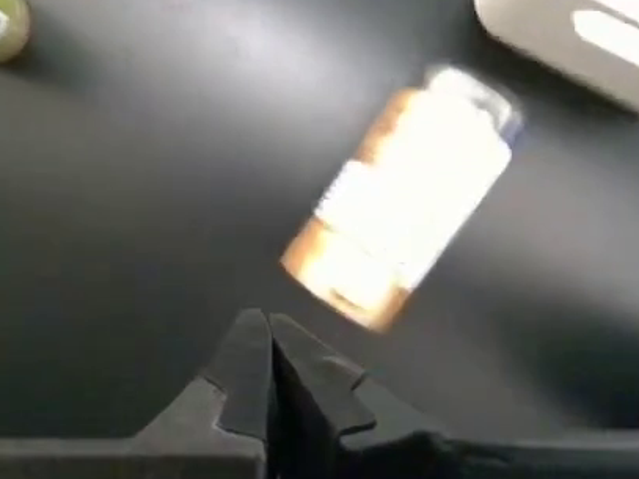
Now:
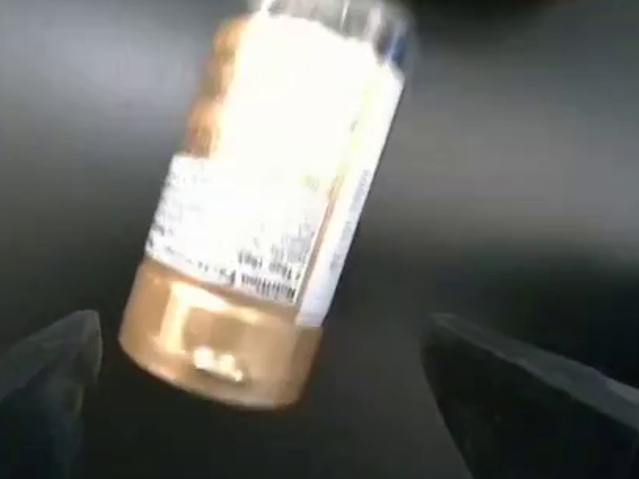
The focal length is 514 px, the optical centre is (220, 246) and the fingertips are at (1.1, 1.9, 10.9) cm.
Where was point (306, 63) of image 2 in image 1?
[452, 130]
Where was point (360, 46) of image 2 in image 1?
[490, 130]
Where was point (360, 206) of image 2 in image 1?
[458, 230]
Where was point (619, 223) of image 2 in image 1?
out of view
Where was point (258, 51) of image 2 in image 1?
[423, 113]
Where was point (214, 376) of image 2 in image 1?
[344, 298]
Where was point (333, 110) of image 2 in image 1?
[460, 164]
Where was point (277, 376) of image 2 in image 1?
[377, 311]
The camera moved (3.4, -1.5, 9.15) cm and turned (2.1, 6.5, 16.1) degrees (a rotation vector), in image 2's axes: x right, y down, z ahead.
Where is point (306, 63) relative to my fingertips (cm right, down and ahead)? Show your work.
In image 1: (452, 130)
Lens distortion: small
Without the rotation = (452, 130) rotated by (-2.1, -6.5, -16.1) degrees = (348, 105)
Shift in x = 348 - 306 = 42 px
Pixels from centre = 348 - 220 = 128 px
Depth = (focal length * move right - pixels from centre * move ahead) / shift = (514 * 3.4 - 128 * 9.15) / 42 = (1747.6 - 1171.2) / 42 = 576.4 / 42 = 13.7 cm
Right of the camera = (x - centre x) * depth / focal length = (306 - 220) * 13.7 / 514 = 2.3 cm
Down from the camera = (y - centre y) * depth / focal length = (63 - 246) * 13.7 / 514 = -4.9 cm
From the fingertips = (right, down, depth) - fingertips = (2.3, -4.9, 13.7) - (1.1, 1.9, 10.9) = (1.2, -6.8, 2.8) cm
Would the fingertips close on that exact spot? no
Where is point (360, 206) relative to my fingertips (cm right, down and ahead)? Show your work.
In image 1: (458, 230)
Lens distortion: small, but the parallax is too slight for a reliable depth
Depth: about 14.2 cm
Right of the camera = (x - centre x) * depth / focal length = (360 - 220) * 14.2 / 514 = 3.9 cm
Down from the camera = (y - centre y) * depth / focal length = (206 - 246) * 14.2 / 514 = -1.1 cm
From the fingertips = (right, down, depth) - fingertips = (3.9, -1.1, 14.2) - (1.1, 1.9, 10.9) = (2.8, -3.0, 3.3) cm
Would the fingertips close on that exact spot? no
